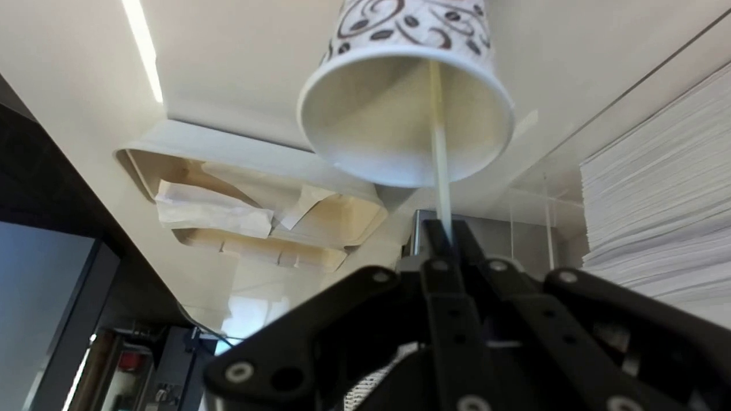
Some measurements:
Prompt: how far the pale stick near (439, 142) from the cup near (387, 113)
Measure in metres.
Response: About 0.045 m

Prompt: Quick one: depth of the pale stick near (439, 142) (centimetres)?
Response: About 18.1 cm

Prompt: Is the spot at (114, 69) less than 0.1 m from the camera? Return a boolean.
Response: False

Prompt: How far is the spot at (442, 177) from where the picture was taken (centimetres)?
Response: About 17.6 cm

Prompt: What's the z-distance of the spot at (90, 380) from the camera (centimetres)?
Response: About 487.6 cm

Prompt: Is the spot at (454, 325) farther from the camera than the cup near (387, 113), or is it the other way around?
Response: The cup near (387, 113)

